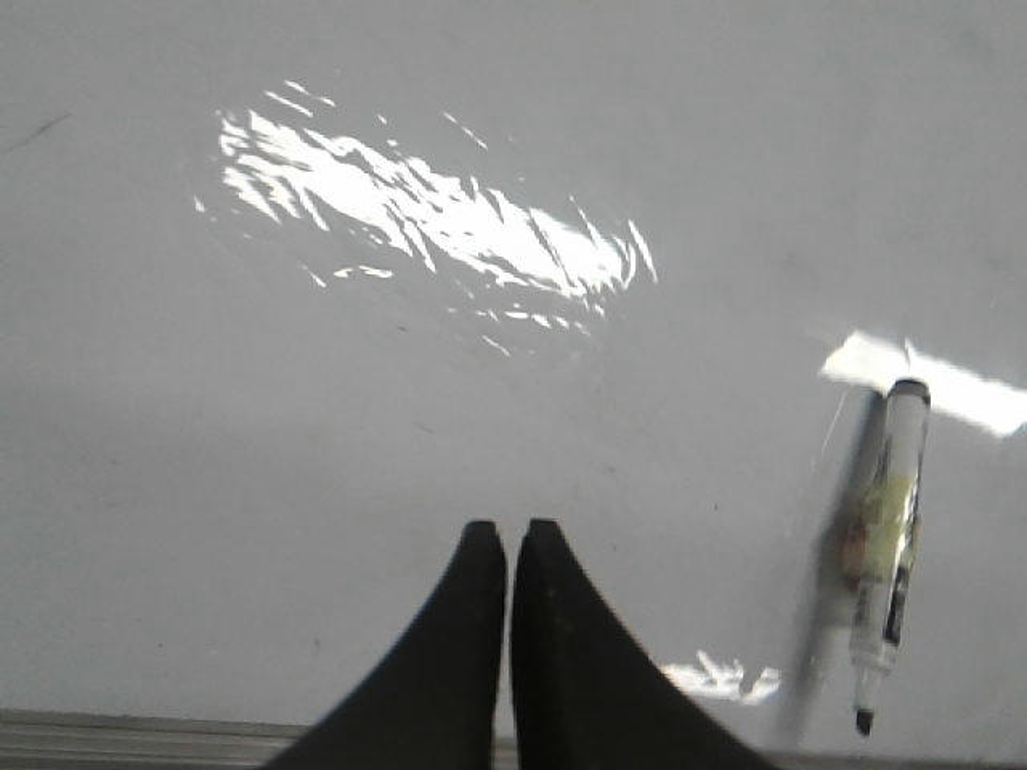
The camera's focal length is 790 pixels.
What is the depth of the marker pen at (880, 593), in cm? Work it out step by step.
Physical size: about 13.0 cm
Opposite edges: (867, 734), (900, 381)
Size in pixels = sqrt((900 - 867)^2 + (734 - 381)^2) = 355 px
Distance = focal length * physical size / size in pixels = 790 * 13.0 / 355 = 28.9 cm
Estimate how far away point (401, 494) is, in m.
0.217
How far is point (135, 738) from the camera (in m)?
0.181
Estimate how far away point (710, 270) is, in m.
0.274
